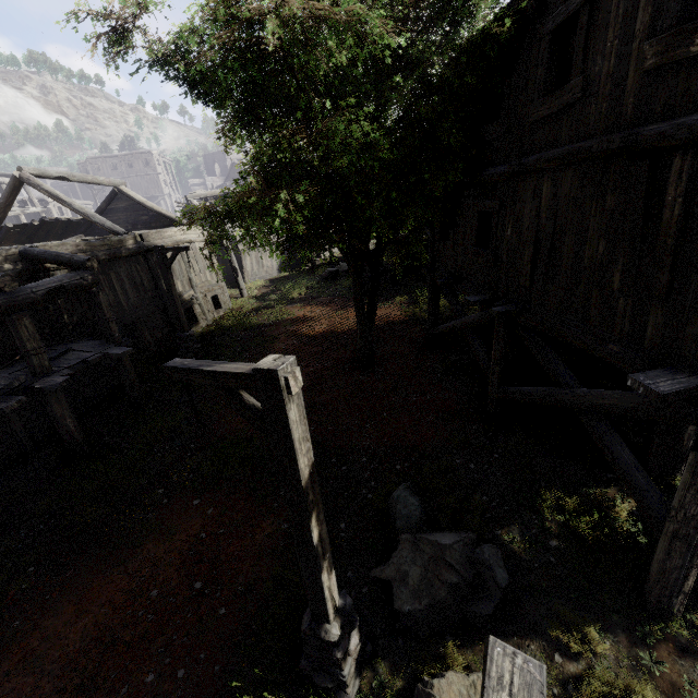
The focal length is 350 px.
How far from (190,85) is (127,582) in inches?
448

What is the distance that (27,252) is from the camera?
10.6 m

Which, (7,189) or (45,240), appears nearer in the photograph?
(7,189)

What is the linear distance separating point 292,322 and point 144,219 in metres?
10.5

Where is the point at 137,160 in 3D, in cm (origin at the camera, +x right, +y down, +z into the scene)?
(-3001, -2675, 4962)

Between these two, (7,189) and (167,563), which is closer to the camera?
(167,563)

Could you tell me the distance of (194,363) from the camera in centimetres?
362

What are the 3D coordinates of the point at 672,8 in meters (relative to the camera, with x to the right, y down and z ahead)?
(3.67, -3.86, 3.96)

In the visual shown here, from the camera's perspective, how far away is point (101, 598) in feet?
20.8

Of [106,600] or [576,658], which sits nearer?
[576,658]

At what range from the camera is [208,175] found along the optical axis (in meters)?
68.1

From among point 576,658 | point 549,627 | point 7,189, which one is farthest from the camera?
point 7,189

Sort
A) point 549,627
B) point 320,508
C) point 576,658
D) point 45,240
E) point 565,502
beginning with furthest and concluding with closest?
point 45,240, point 565,502, point 549,627, point 576,658, point 320,508

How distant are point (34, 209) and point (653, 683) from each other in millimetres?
44496

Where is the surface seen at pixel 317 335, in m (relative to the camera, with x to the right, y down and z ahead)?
(-1.44, -0.63, 16.17)

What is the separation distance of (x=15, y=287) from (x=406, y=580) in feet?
36.2

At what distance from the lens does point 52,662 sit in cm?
552

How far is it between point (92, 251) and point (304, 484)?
1407 centimetres

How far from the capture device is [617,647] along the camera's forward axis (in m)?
4.76

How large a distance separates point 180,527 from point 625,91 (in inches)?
416

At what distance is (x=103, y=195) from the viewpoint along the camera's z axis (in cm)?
5047

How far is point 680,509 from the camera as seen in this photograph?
4473 millimetres

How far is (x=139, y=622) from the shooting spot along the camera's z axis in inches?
232
